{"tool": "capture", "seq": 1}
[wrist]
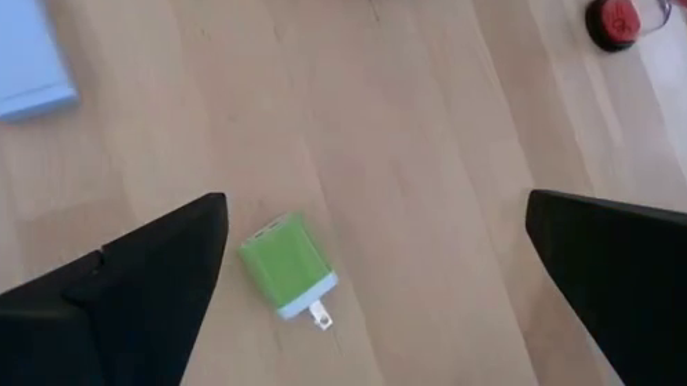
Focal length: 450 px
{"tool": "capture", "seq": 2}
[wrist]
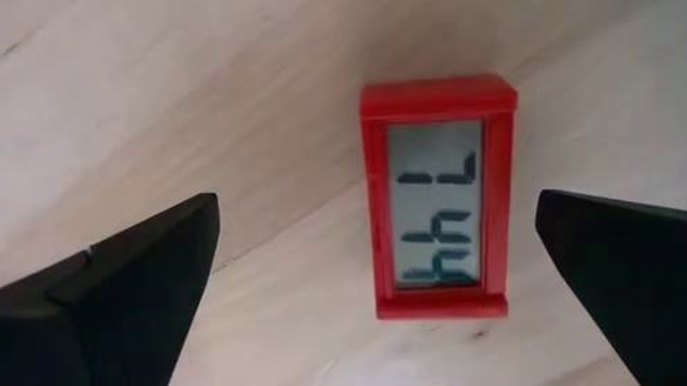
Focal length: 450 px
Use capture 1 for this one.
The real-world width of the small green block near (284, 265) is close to 1.2 inches.
